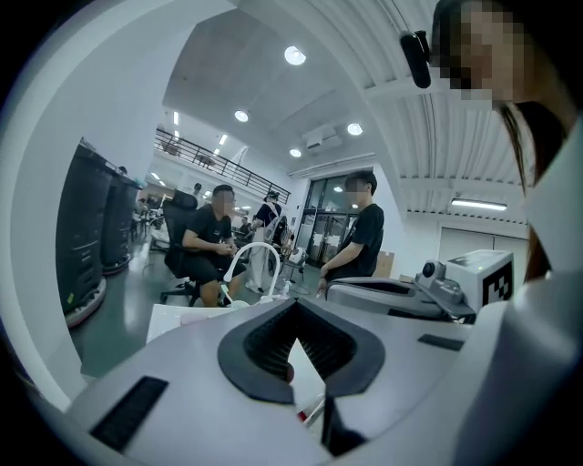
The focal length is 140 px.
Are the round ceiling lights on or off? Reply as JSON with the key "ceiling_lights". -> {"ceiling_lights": "on"}
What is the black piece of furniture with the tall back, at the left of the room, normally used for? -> Sitting on
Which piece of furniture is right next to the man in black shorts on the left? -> A black office chair
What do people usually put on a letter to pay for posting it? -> A postage stamp
Note to self: check how much farther the spot at (219, 177) is from the camera than the white arched faucet near (254, 245). (in m) -> 4.82 m
Checking: how far is the spot at (223, 157) from my camera right now in m? -> 5.49 m
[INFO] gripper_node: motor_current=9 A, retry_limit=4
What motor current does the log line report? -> The log line reports a motor current of 9 A.
